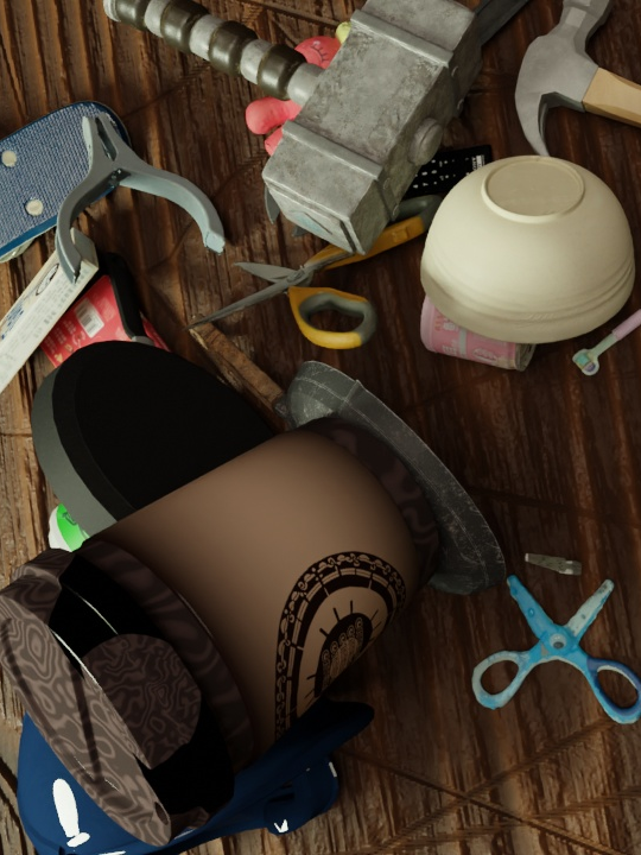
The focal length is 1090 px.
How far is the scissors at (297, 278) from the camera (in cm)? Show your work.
Opposite edges: (191, 329), (441, 198)
Physical size parallel to the image plane ≈ 21.2 cm
Apparent size = sqrt((441 - 191)^2 + (329 - 198)^2) = 282 px
Distance = focal length * physical size / apparent size = 1090 * 21.2 / 282 = 81.9 cm
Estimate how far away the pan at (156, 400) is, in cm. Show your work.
Opposite edges: (106, 255), (221, 465)
Physical size parallel to the image plane ≈ 18.3 cm
Apparent size = sqrt((221 - 106)^2 + (465 - 255)^2) = 239 px
Distance = focal length * physical size / apparent size = 1090 * 18.3 / 239 = 83.5 cm
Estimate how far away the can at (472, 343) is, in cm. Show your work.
Opposite edges: (420, 318), (527, 366)
Physical size parallel to the image plane ≈ 8.6 cm
Apparent size = sqrt((527 - 420)^2 + (366 - 318)^2) = 117 px
Distance = focal length * physical size / apparent size = 1090 * 8.6 / 117 = 80.1 cm
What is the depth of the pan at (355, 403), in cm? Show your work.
Opposite edges: (207, 323), (475, 593)
Physical size parallel to the image plane ≈ 27.9 cm
Apparent size = sqrt((475 - 207)^2 + (593 - 323)^2) = 380 px
Distance = focal length * physical size / apparent size = 1090 * 27.9 / 380 = 80.0 cm
